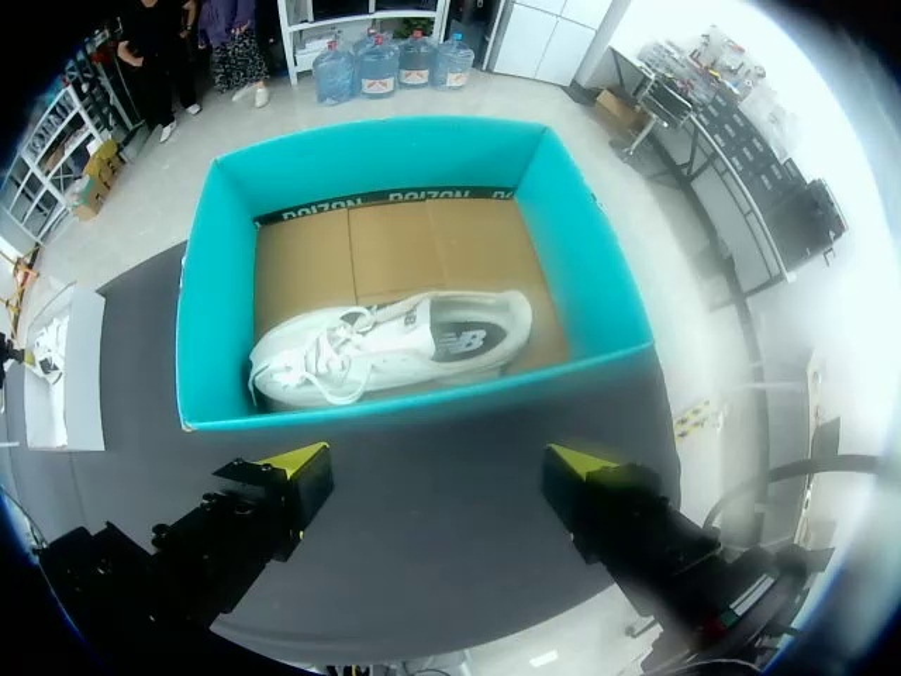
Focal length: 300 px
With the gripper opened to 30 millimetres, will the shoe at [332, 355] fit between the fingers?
No.
